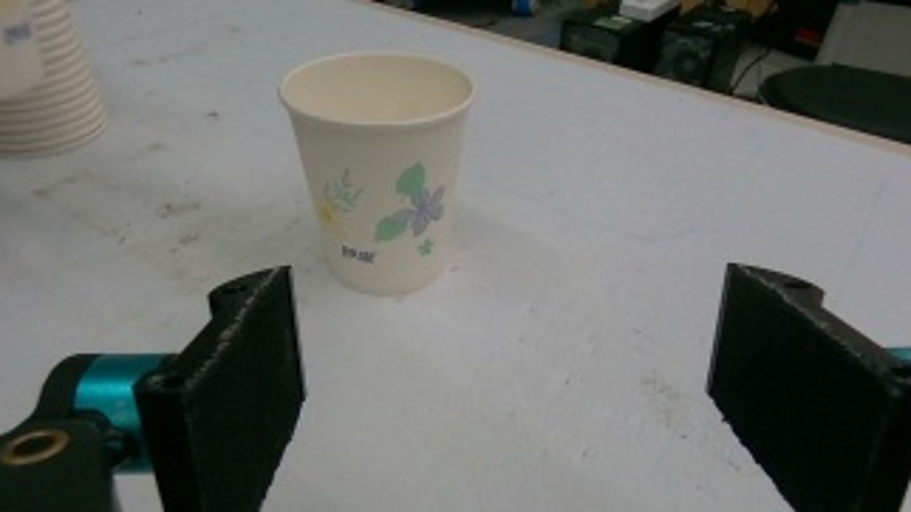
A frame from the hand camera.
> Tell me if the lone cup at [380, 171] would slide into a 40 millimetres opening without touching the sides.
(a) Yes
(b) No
(b) No
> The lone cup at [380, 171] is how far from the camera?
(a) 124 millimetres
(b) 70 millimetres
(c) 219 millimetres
(c) 219 millimetres
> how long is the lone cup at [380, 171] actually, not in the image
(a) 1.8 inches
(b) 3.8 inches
(b) 3.8 inches
